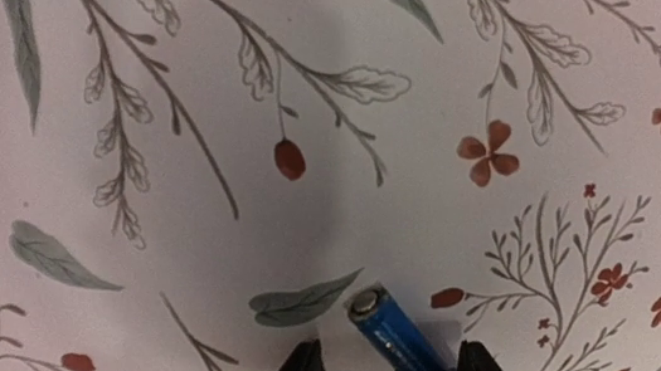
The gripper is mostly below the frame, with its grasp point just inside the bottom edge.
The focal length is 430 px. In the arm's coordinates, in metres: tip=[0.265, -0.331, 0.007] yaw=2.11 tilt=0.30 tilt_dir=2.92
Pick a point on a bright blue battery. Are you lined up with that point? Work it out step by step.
Bright blue battery: pixel (374, 311)
Spot straight below the gripper: (390, 364)
Gap right in the picture: about -0.004 m
Gap up in the picture: about 0.017 m
Picture right, in the arm's axes = (cos(yaw), sin(yaw)) = (cos(2.11), sin(2.11)) = (-0.513, 0.858)
Picture up, in the arm's axes = (-sin(yaw), cos(yaw)) = (-0.858, -0.513)
Move = gap right * picture right + gap up * picture up = -0.004 * (-0.513, 0.858) + 0.017 * (-0.858, -0.513) = (-0.013, -0.012) m
Target = tip + move = (0.265, -0.331) + (-0.013, -0.012) = (0.252, -0.343) m
Length of the move = sqrt((-0.013)^2 + (-0.012)^2) = 0.018 m
Lined up (within 0.02 m)? 0.018 < 0.02, so yes
